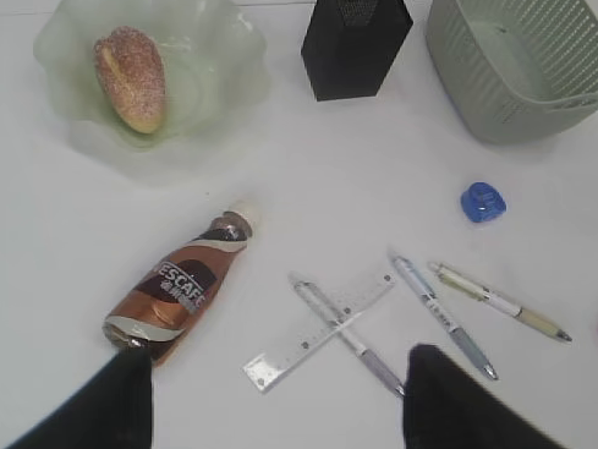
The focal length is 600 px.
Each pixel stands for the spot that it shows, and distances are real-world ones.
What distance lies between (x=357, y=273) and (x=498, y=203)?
6.53 inches

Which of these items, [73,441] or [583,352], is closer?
[73,441]

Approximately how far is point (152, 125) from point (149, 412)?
0.481m

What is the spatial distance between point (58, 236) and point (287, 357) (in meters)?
0.228

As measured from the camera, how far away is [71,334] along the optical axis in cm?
48.9

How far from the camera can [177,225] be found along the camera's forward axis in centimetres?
55.2

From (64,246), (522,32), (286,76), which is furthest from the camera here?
(522,32)

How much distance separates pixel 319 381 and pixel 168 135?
0.909ft

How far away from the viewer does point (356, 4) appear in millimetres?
625

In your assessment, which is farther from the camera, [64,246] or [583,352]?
[583,352]

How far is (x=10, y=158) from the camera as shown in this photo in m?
0.547

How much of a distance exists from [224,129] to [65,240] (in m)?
0.192

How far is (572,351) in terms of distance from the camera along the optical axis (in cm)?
58.3

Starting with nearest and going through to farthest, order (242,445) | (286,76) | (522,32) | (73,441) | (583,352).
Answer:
1. (73,441)
2. (242,445)
3. (583,352)
4. (286,76)
5. (522,32)

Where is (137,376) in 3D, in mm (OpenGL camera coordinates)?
(-28, -26, -103)

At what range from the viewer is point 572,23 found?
70.5cm

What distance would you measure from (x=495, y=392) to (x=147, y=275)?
32.4 centimetres

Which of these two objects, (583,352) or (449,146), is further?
(449,146)

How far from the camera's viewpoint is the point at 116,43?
55.7 cm

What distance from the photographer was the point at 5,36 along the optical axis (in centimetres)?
60.5

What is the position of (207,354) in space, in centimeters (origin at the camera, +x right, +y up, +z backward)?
(-7.8, -11.0, -50.7)

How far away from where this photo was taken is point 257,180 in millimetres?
593

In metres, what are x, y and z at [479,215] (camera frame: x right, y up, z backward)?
(0.181, 0.008, -0.615)
